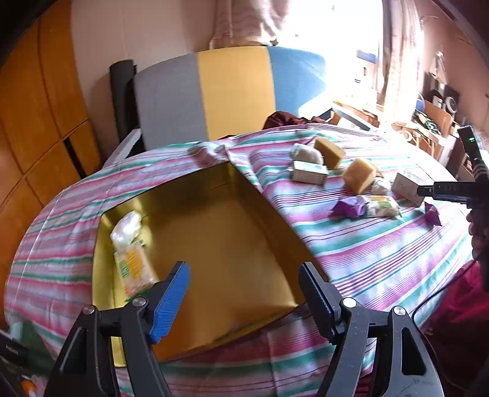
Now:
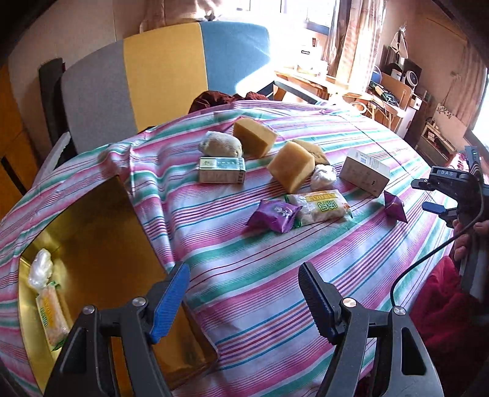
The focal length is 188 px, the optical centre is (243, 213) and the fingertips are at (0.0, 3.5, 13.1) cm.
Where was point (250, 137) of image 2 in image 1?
[326, 152]
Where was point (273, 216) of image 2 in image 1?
[351, 204]
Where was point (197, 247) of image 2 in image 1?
[297, 221]
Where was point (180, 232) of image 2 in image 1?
[282, 210]
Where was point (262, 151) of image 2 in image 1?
[335, 164]
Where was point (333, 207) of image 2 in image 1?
[389, 206]
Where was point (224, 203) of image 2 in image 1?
[313, 196]
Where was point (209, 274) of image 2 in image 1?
[309, 238]
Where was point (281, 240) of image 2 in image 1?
[354, 224]
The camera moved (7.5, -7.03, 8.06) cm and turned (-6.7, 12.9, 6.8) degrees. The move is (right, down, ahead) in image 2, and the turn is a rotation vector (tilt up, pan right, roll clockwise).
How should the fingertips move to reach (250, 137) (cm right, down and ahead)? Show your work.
Match in image 1: (326, 152)
Lens distortion: too large to triangulate
Depth by eye: about 32.7 cm
Right of the camera: about 1.3 cm
Down from the camera: about -14.1 cm
From the fingertips = (right, down, depth) - fingertips = (1.3, -14.1, 32.7) - (0.0, 3.5, 13.1) = (1.3, -17.6, 19.6) cm
If I closed now, would that point be between the fingertips? no
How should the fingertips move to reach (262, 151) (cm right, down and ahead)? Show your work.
Match in image 1: (335, 164)
Lens distortion: too large to triangulate
Depth by eye: about 33.2 cm
Right of the camera: about 3.6 cm
Down from the camera: about -11.4 cm
From the fingertips = (right, down, depth) - fingertips = (3.6, -11.4, 33.2) - (0.0, 3.5, 13.1) = (3.6, -14.9, 20.1) cm
If I closed now, would that point be between the fingertips? no
